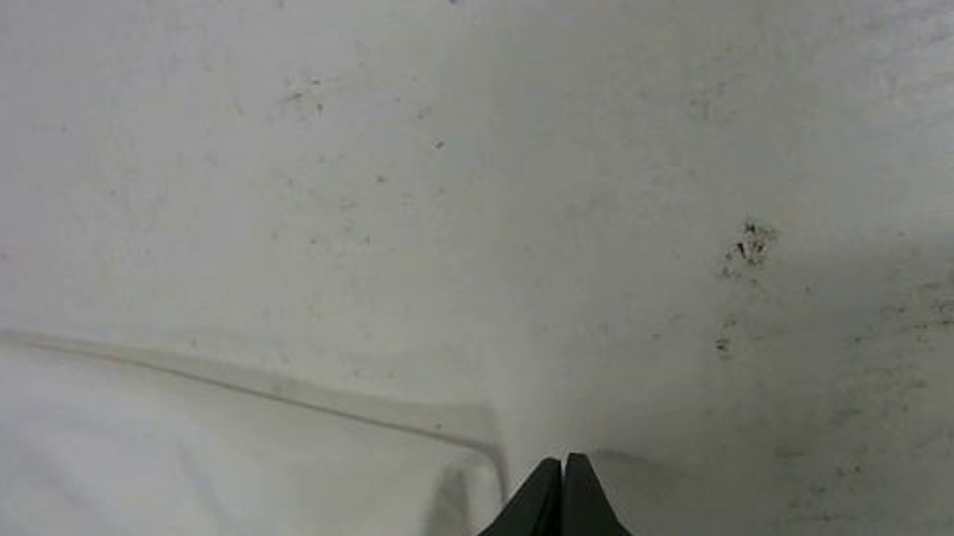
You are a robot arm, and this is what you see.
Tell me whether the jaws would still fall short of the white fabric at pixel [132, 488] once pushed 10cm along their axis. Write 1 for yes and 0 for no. 0
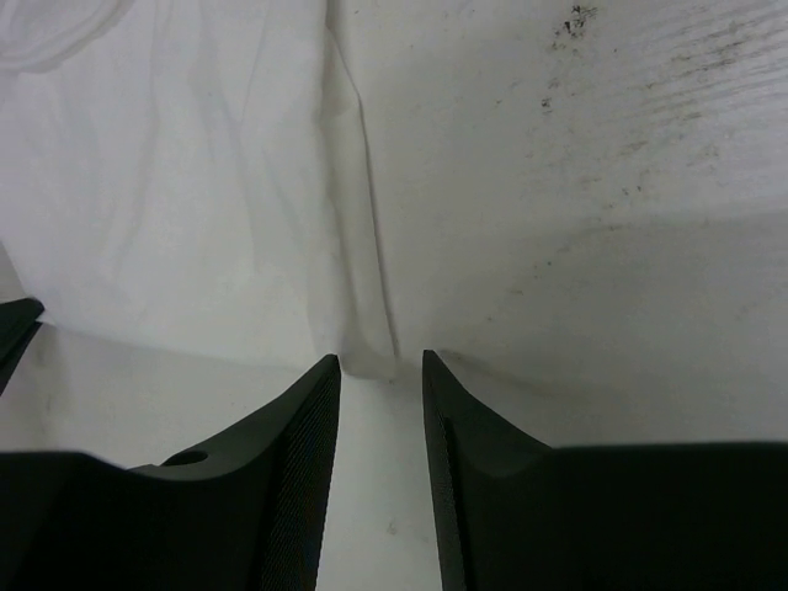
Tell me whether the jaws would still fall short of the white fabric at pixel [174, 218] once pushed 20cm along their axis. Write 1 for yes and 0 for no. 0
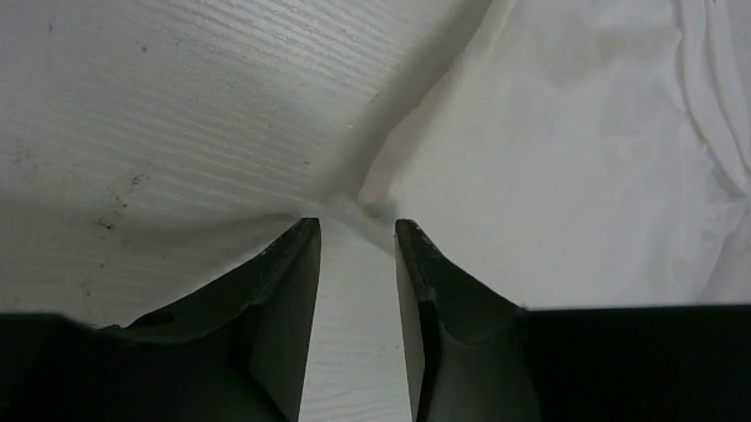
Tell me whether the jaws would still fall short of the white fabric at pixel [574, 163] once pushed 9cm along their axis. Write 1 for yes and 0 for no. 0
